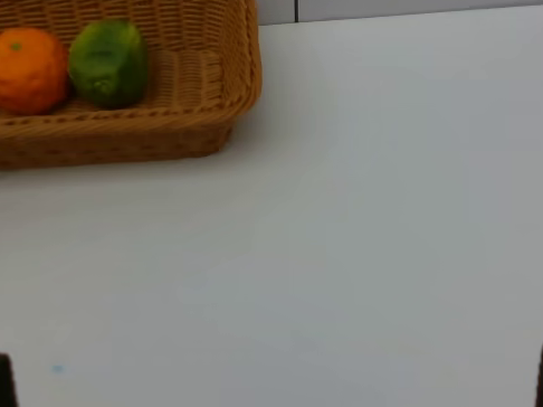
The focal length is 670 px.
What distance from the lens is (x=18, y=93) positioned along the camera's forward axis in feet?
1.74

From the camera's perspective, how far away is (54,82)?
540 millimetres

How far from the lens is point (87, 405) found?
0.39 m

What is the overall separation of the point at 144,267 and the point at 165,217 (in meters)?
0.05

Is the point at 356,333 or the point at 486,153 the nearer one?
the point at 356,333

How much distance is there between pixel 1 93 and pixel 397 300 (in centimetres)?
34.5

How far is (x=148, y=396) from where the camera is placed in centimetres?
39.5

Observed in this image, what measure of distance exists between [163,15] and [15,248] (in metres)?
0.26

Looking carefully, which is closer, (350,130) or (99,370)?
(99,370)

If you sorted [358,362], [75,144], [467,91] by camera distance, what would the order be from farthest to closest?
[467,91] → [75,144] → [358,362]

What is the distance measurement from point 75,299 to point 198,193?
0.398 feet

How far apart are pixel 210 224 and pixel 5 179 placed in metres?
0.17

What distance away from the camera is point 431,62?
61.7cm

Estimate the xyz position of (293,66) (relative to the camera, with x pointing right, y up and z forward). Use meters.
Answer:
(0.020, 0.126, 0.622)

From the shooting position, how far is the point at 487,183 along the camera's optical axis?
0.51m

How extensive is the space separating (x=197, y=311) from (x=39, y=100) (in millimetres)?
230

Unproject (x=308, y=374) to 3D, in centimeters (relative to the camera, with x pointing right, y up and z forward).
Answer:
(2.2, -10.1, 40.0)

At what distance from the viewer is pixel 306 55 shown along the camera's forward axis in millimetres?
632

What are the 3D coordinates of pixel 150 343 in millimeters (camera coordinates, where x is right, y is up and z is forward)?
(-76, -88, 419)

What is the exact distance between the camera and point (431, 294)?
0.44 m

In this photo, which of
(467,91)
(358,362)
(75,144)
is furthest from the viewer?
(467,91)

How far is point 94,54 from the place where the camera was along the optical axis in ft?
1.73

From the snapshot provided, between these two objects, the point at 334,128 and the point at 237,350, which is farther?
the point at 334,128
